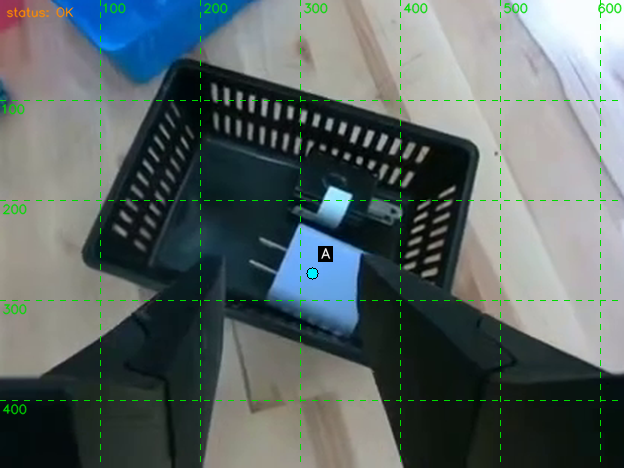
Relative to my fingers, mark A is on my right.
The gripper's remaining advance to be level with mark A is 10.7 centimeters.
